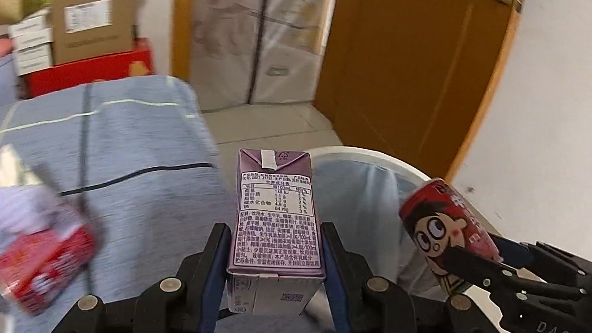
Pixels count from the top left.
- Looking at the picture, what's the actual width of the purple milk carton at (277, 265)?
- 3.3cm.
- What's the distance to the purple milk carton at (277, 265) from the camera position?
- 9.9cm.
